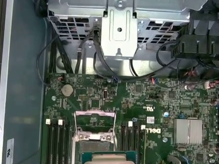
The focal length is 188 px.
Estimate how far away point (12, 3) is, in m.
0.180
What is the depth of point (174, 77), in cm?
33.5
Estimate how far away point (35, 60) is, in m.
0.280
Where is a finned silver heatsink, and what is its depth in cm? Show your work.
Pixel: (187, 131)
Endpoints: (174, 132), (202, 132)
Apparent size = 202 - 174 = 28 px
Physical size: about 4.6 cm
Distance = focal length * physical size / apparent size = 188 * 4.6 / 28 = 30.9 cm
